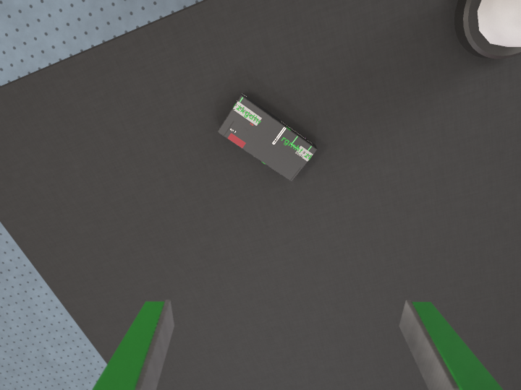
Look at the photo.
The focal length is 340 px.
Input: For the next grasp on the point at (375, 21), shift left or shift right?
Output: right
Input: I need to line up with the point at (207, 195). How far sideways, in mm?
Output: 76 mm to the left
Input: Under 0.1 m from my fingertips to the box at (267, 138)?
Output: no
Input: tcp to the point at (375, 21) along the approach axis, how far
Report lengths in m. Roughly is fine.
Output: around 0.29 m
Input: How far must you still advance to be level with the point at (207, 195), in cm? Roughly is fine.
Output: around 29 cm
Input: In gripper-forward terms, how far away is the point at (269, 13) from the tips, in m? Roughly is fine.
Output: around 0.30 m
